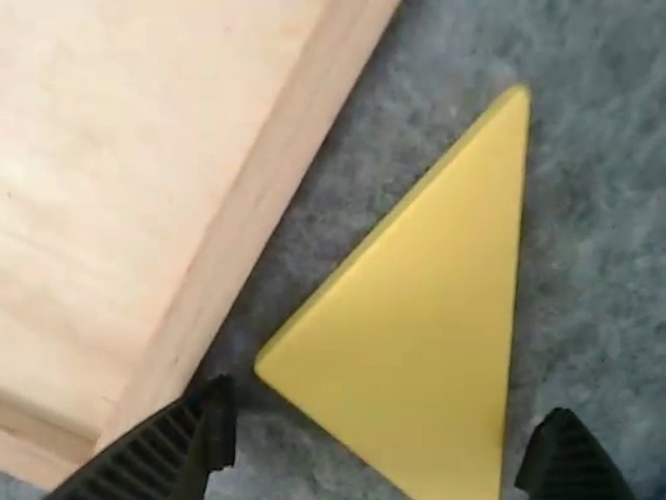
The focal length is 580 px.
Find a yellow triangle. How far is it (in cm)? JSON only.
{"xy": [393, 356], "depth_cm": 12.5}
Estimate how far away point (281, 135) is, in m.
0.115
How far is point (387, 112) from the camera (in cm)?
11.9
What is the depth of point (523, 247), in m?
0.125
